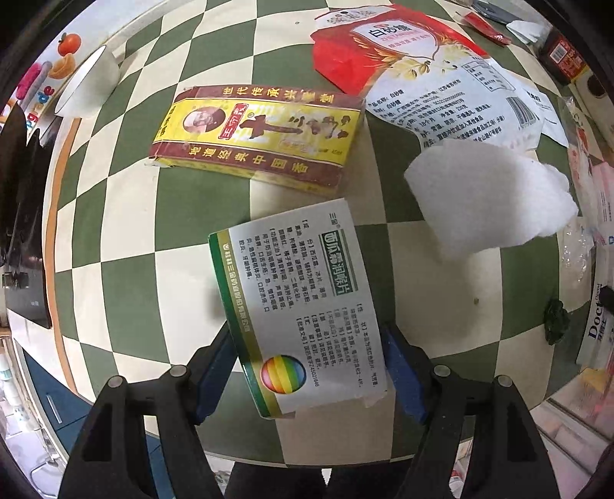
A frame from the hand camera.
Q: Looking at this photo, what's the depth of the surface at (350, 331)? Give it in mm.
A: It's about 95 mm away.
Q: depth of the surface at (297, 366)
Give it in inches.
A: It's roughly 3.7 in from the lens.
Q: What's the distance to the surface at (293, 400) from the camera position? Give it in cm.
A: 9.1 cm, roughly.
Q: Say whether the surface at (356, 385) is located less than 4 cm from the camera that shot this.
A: no
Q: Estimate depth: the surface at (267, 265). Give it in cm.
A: Approximately 9.8 cm.
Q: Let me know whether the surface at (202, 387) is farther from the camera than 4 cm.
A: yes
